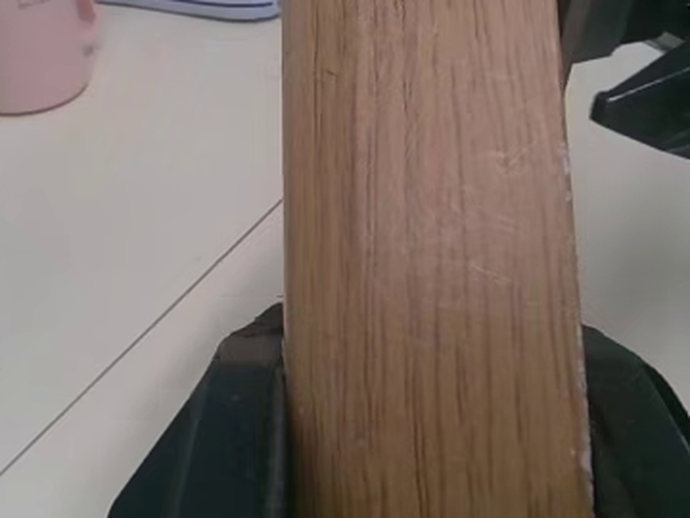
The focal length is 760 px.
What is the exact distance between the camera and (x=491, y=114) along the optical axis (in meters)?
0.079

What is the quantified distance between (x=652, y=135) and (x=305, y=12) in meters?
0.092

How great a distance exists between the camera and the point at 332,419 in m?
0.072

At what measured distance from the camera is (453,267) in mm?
74

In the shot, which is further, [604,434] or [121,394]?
[121,394]

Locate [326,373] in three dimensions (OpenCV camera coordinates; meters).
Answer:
(-0.002, 0.011, 0.073)

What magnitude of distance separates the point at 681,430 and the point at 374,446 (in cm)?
2.9

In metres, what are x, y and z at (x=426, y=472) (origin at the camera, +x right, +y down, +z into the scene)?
(0.007, 0.019, 0.068)

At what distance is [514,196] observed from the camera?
76 millimetres

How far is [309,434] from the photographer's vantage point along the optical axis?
7.3 cm

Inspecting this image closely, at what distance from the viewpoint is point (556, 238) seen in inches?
2.94

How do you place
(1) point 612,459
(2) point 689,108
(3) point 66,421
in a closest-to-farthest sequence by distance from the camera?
(1) point 612,459 → (2) point 689,108 → (3) point 66,421

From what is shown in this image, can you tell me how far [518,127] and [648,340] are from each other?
0.244m

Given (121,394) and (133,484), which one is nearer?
(133,484)

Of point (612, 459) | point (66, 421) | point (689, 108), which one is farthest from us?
point (66, 421)

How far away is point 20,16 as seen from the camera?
1.308ft

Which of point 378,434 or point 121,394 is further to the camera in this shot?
point 121,394

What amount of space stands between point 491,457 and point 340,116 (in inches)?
1.49

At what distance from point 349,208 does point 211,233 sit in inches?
10.79

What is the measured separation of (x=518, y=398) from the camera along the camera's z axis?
0.069m

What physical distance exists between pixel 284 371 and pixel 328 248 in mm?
14

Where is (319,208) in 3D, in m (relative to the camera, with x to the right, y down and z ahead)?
(-0.003, -0.005, 0.079)

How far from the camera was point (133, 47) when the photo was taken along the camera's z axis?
0.497m
